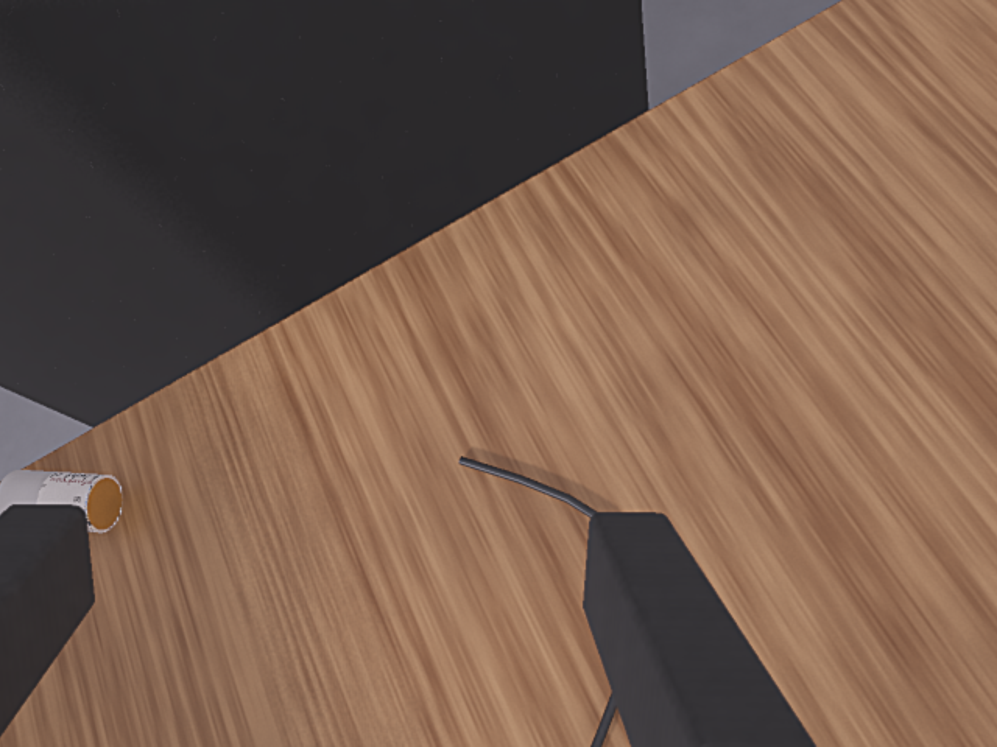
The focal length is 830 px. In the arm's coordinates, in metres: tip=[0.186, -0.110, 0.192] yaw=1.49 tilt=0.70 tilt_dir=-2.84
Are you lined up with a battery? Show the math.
Battery: at (64, 489)
Spot straight below the gripper: (565, 644)
Gap right in the picture ≈ -0.215 m
Gap up in the picture ≈ 0.065 m
Picture right, in the arm's axes = (cos(yaw), sin(yaw)) = (cos(1.49), sin(1.49)) = (0.081, 0.997)
Picture up, in the arm's axes = (-sin(yaw), cos(yaw)) = (-0.997, 0.081)
Move = gap right * picture right + gap up * picture up = -0.215 * (0.081, 0.997) + 0.065 * (-0.997, 0.081) = (-0.082, -0.209) m
New position = tip + move = (0.186, -0.110) + (-0.082, -0.209) = (0.104, -0.319) m
Length of the move = sqrt((-0.082)^2 + (-0.209)^2) = 0.225 m
Lined up (within 0.02 m)? 0.225 >= 0.02, so no
